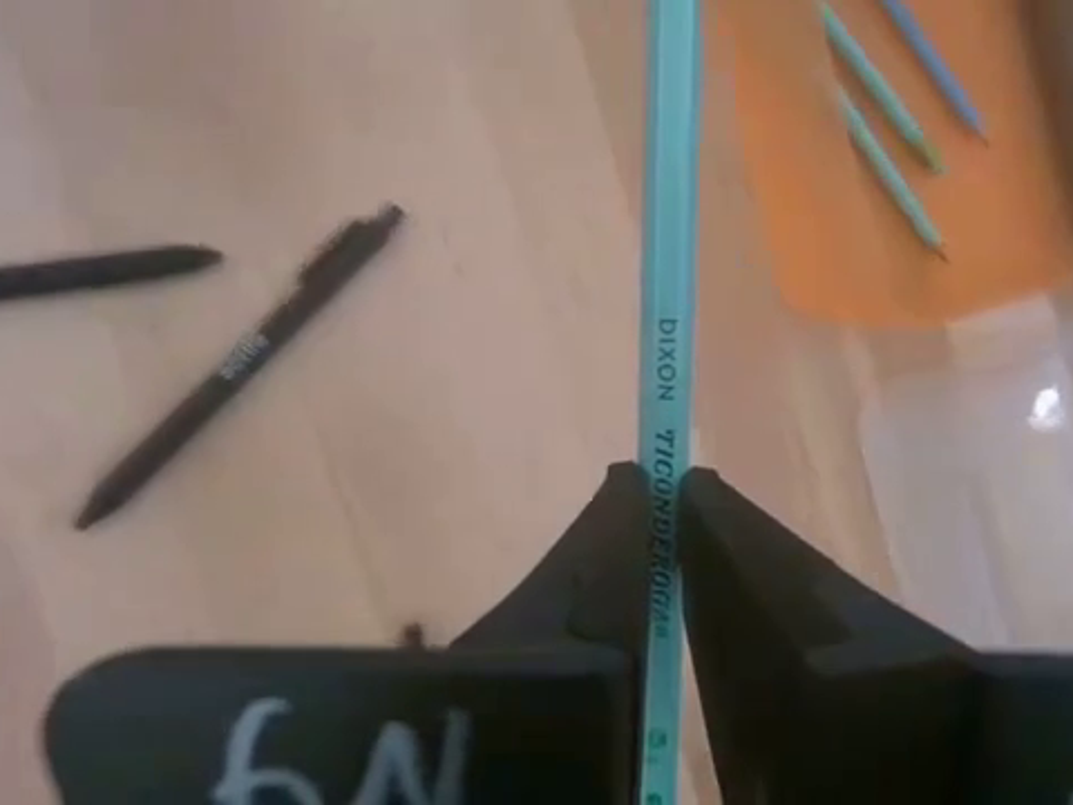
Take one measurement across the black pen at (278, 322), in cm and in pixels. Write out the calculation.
Physical span ≈ 14.6 cm
Endpoints: (82, 528), (391, 205)
Span in pixels = √((391 − 82)² + (528 − 205)²) = 447 px
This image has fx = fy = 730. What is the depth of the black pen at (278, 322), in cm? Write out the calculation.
Depth = focal length × physical span ÷ span in pixels = 730 × 14.6 ÷ 447 = 23.8 cm
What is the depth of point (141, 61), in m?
0.24
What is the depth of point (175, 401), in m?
0.24
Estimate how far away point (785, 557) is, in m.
0.08
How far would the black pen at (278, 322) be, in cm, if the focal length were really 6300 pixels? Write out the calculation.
Depth = focal length × physical span ÷ span in pixels = 6300 × 14.6 ÷ 447 = 205.8 cm
